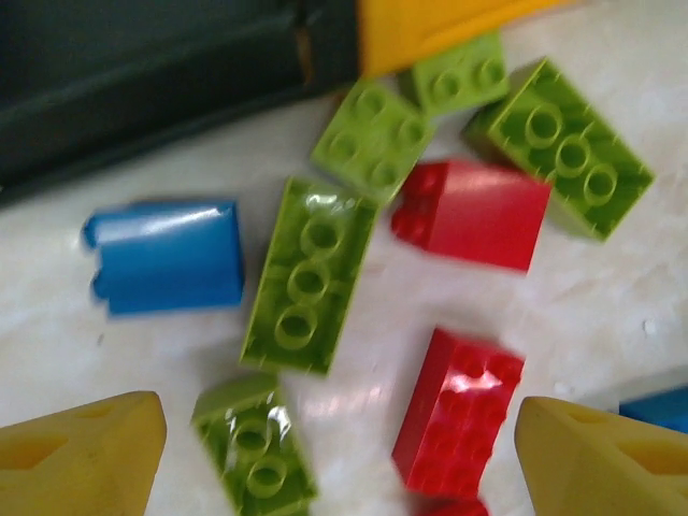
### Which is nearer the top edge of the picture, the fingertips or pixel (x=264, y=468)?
the fingertips

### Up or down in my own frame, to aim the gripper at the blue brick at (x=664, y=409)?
down

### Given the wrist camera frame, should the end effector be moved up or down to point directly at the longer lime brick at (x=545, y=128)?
up

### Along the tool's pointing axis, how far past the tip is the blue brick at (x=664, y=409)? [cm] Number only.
7.4

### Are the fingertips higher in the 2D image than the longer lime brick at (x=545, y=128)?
no

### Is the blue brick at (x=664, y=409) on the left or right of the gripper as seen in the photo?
right

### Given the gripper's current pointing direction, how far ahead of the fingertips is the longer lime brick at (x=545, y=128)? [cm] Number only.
8.5

